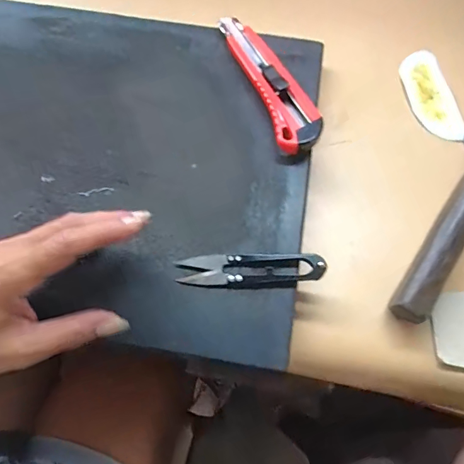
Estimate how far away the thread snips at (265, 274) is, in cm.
27.6
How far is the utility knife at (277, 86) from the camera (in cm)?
34.0
